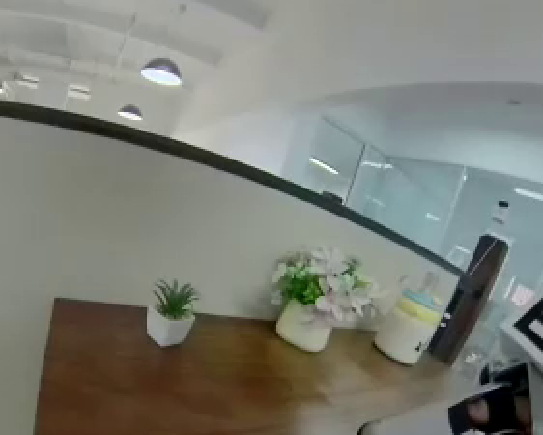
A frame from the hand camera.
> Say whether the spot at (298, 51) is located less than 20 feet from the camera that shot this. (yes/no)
Yes
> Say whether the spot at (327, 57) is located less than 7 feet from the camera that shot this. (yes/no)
No
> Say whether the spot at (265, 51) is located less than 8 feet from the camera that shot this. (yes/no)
No
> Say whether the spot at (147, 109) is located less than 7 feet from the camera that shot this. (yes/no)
No
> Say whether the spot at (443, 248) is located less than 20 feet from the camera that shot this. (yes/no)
Yes
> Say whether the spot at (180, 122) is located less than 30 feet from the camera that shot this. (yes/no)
Yes
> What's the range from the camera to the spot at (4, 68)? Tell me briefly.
That's 12.3 feet.
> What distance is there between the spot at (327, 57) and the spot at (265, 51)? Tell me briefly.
They're about 4.0 feet apart.
